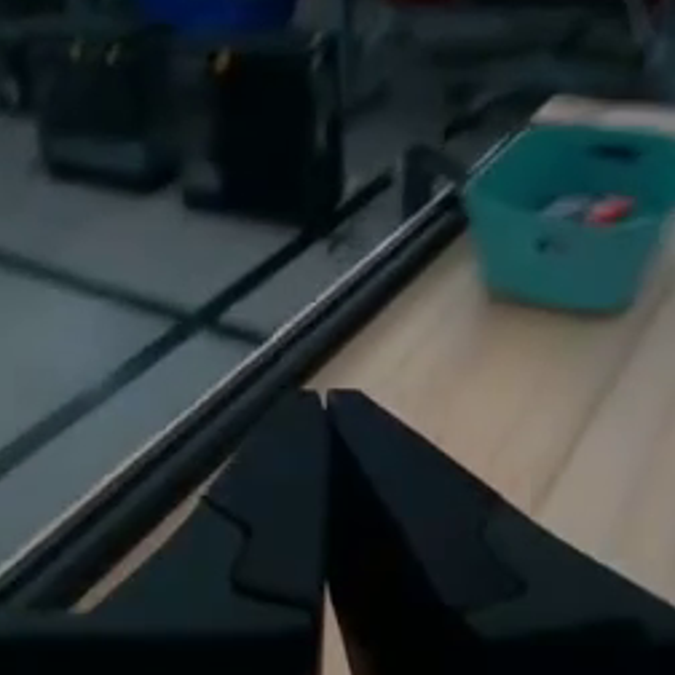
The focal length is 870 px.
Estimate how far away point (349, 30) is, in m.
3.317
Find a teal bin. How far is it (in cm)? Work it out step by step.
Position in the image: (566, 266)
Endpoints: (468, 210), (668, 226)
Size in the image = √((668 − 468)² + (226 − 210)²) = 201 px
Actual size ≈ 10.3 cm
Distance from the camera = focal length × actual size ÷ size in the image = 870 × 10.3 ÷ 201 = 44.6 cm
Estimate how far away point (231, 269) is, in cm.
237.5
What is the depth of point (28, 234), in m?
2.727
